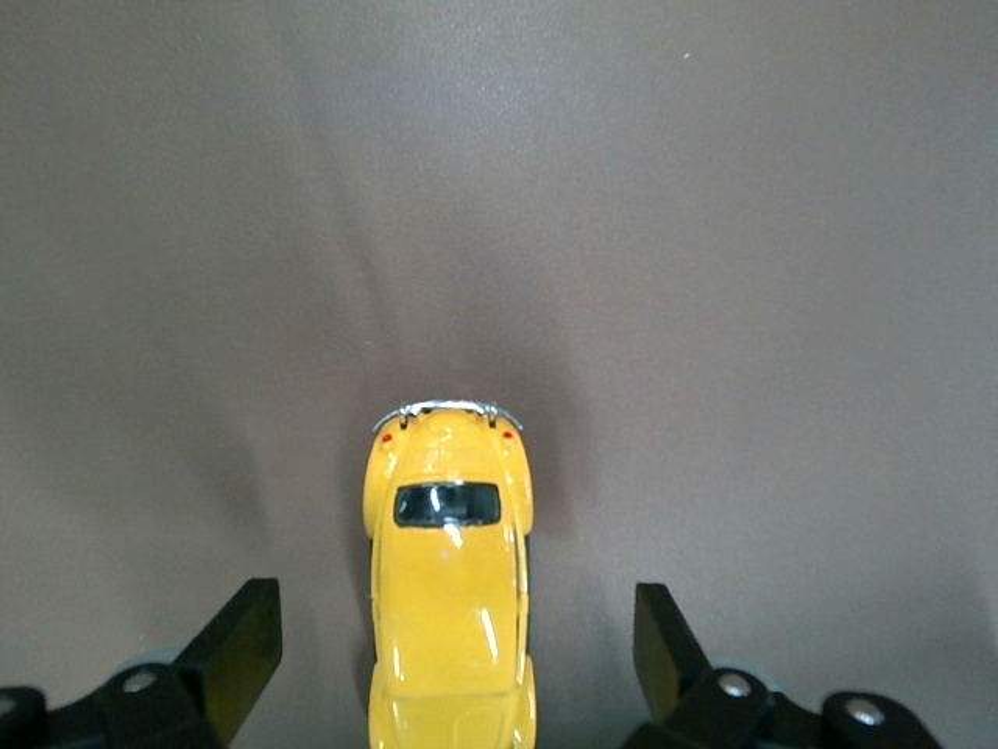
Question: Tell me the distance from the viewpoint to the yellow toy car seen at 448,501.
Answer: 144 mm

